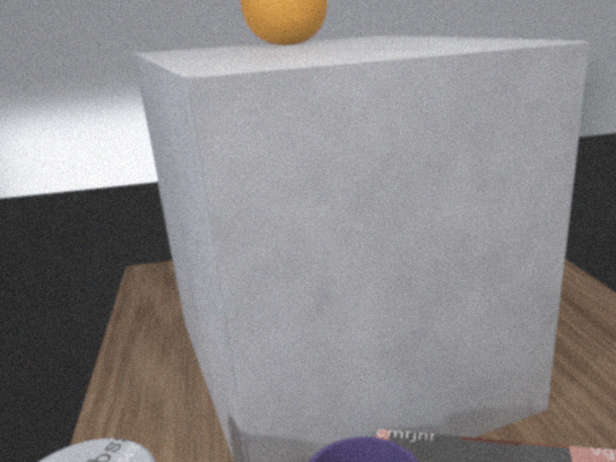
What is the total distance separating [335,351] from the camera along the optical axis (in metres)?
0.375

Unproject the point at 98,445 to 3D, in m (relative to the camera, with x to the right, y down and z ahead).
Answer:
(-0.119, 0.123, 0.325)

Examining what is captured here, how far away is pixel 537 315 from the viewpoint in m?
0.433

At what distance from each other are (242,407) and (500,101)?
258 mm

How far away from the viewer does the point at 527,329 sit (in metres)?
0.433

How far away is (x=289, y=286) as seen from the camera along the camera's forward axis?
34.7 centimetres

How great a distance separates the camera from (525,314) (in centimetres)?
42.7

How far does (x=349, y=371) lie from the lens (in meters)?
0.384

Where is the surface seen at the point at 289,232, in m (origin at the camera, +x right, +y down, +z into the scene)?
(-0.011, 0.001, 0.336)

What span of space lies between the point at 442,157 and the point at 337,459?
0.199 m

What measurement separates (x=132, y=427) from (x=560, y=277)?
388 millimetres

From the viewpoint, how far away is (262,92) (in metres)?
0.306

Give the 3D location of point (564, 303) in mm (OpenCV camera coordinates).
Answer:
(304, 86, 645)

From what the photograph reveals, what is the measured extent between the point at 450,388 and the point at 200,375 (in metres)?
0.265

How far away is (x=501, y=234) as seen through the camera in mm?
393

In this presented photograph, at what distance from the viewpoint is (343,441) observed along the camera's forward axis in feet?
1.099
